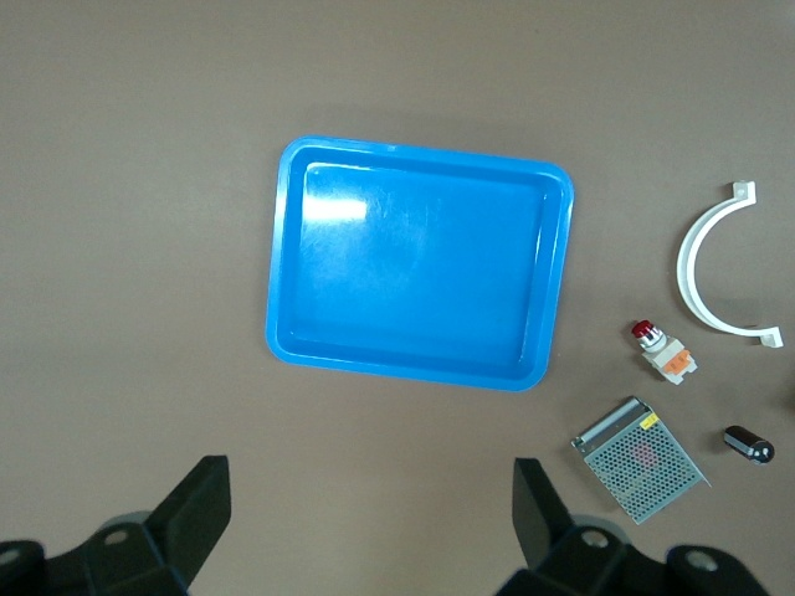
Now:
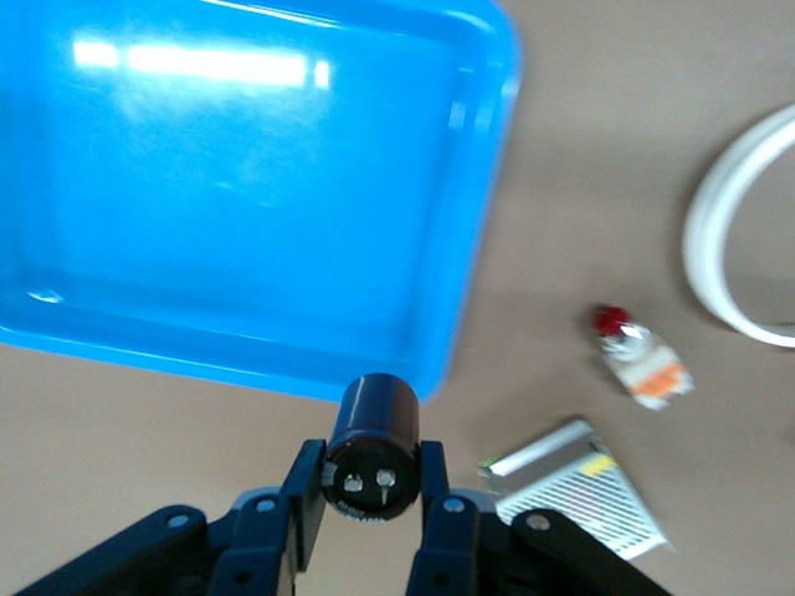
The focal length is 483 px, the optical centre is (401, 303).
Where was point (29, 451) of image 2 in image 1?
[270, 447]
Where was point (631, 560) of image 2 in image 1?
[688, 513]
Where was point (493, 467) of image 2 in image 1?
[581, 437]
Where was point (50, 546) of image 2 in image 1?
[269, 527]
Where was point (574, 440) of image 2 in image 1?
[632, 408]
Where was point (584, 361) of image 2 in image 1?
[630, 359]
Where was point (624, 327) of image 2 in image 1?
[649, 330]
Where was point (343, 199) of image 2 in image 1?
[480, 268]
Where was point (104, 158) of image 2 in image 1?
[348, 254]
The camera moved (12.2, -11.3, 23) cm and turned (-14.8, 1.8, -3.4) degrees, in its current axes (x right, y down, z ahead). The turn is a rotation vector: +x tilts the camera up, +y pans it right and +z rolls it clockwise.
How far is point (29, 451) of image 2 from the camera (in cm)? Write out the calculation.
Same point in image 1: (270, 447)
Lens distortion: small
Without the rotation = (270, 447) rotated by (14.8, -1.8, 3.4) degrees = (255, 311)
Disparity in x = 255 - 29 = 226 px
Pixels from centre = 255 - 401 = -146 px
Depth = (focal length * move right - pixels from centre * move ahead) / disparity = (483 * 12.2 - (-146) * 23) / 226 = (5892.6 - (-3358)) / 226 = 9250.6 / 226 = 40.9 cm
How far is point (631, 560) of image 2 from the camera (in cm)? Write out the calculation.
Same point in image 1: (688, 513)
Lens distortion: small
Without the rotation = (688, 513) rotated by (14.8, -1.8, 3.4) degrees = (639, 389)
Disparity in y = 389 - 560 = -171 px
Pixels from centre = 389 - 303 = 86 px
Depth = (focal length * move down - pixels from centre * move ahead) / disparity = (483 * (-11.3) - 86 * 23) / (-171) = (-5457.9 - 1978) / (-171) = -7435.9 / (-171) = 43.5 cm
